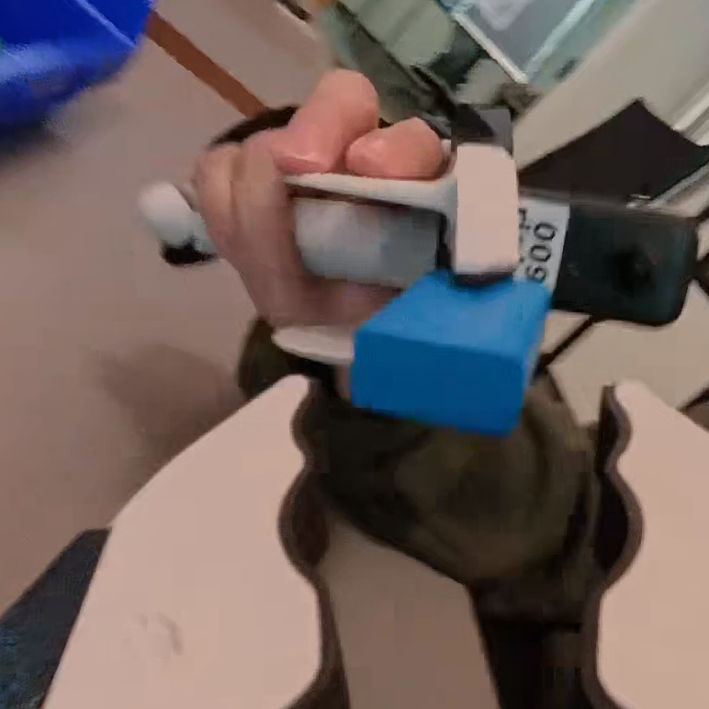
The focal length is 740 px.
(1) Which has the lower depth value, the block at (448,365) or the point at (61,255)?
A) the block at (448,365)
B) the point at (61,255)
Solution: A
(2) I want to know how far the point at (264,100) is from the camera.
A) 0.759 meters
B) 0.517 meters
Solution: A
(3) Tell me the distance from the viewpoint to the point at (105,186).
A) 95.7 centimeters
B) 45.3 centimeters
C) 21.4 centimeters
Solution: B
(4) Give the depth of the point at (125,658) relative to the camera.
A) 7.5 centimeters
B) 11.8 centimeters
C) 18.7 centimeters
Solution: A
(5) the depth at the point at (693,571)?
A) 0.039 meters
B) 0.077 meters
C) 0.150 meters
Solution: B
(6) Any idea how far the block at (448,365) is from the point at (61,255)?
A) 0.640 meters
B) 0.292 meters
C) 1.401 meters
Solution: B
